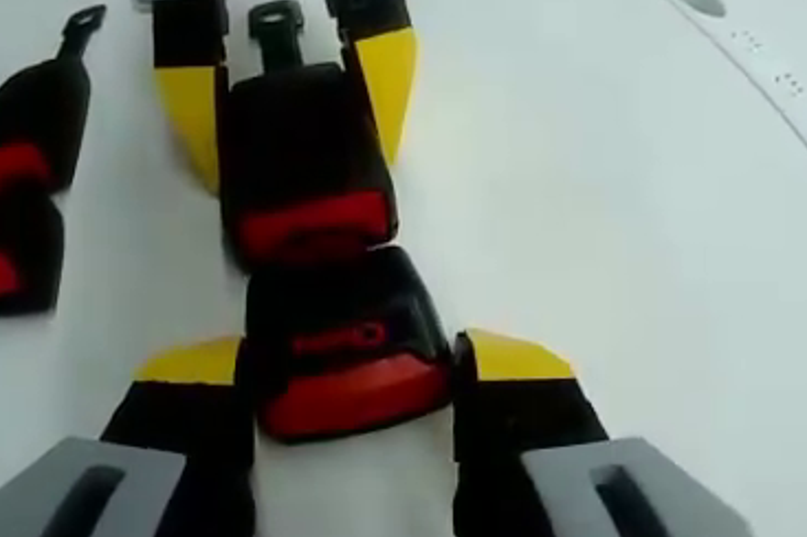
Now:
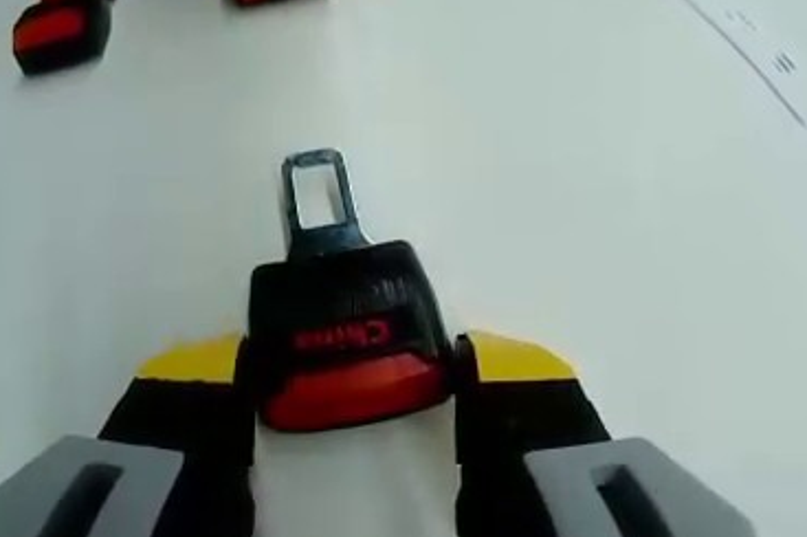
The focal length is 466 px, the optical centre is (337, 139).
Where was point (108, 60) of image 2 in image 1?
[63, 322]
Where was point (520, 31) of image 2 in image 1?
[654, 299]
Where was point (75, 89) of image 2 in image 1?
[26, 364]
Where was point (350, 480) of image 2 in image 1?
moved
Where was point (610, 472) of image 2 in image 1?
on the gripper
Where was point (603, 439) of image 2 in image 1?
on the gripper
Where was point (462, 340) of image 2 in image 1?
on the gripper
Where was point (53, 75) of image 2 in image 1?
out of view
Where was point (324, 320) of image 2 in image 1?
on the gripper
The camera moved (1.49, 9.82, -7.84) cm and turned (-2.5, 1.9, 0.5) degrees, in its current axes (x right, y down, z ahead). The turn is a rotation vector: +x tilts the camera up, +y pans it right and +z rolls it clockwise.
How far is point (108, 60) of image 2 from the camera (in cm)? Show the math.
In image 1: (63, 322)
Lens distortion: too large to triangulate
Depth ≈ 21.1 cm
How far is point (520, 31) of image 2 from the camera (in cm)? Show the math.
In image 1: (654, 299)
Lens distortion: too large to triangulate
Depth ≈ 20.6 cm
